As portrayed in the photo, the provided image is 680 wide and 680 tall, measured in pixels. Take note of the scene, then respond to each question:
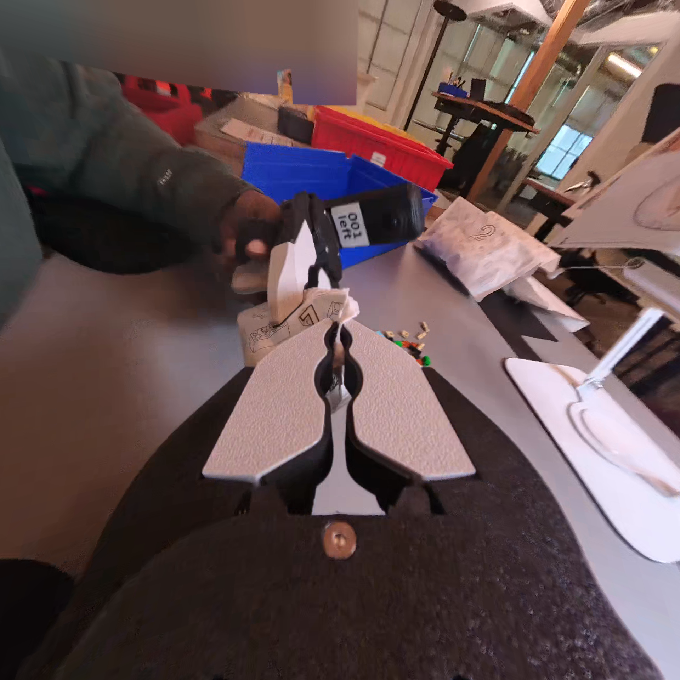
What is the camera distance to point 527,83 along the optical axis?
343.7 centimetres

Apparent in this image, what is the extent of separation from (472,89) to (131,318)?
4019mm

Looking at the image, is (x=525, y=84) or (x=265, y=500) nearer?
(x=265, y=500)

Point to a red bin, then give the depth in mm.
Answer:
(368,142), 785 mm

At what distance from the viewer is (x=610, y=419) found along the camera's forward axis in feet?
1.10

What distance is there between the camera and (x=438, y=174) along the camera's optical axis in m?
0.85

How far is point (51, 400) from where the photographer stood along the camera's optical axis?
7.19 inches

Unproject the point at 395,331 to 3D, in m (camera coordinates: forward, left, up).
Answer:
(0.354, -0.068, 0.011)

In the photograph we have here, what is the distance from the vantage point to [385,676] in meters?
0.04

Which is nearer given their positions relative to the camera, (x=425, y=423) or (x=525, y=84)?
(x=425, y=423)

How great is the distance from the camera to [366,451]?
6.9 centimetres

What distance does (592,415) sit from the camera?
13.02 inches

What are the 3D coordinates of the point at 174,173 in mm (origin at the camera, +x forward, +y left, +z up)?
(269, 156, 157)

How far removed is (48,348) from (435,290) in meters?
0.46

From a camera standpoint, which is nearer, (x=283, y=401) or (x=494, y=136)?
(x=283, y=401)

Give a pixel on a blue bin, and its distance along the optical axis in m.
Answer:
[295, 170], 0.500 m

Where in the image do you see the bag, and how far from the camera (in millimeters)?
(265,330), 157 millimeters

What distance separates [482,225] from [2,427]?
0.64m

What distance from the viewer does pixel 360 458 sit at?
7.1cm

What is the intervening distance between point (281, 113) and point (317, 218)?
92.1 centimetres
